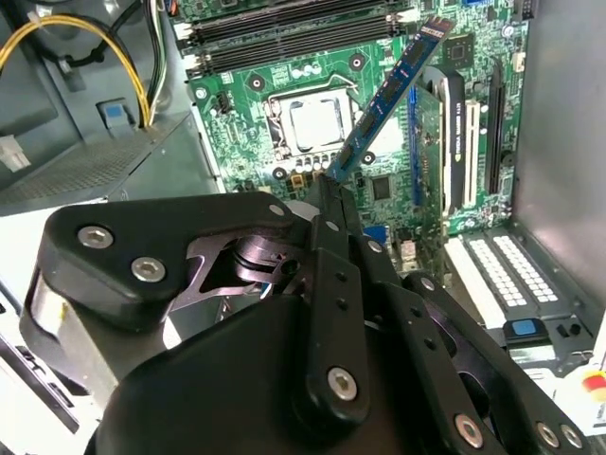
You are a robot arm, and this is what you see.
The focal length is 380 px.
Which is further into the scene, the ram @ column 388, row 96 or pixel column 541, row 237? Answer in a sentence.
It's pixel column 541, row 237.
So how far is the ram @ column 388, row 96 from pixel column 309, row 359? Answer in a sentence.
They're about 13.7 cm apart.
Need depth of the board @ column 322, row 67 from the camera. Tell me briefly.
Roughly 27.2 cm.
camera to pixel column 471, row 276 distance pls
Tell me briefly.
Estimated at 29.9 cm.
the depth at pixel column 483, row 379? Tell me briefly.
Maybe 9.6 cm.
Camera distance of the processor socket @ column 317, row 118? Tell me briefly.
Somewhere near 28.7 cm.
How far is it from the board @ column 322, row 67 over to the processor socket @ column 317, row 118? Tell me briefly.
approx 3.6 cm
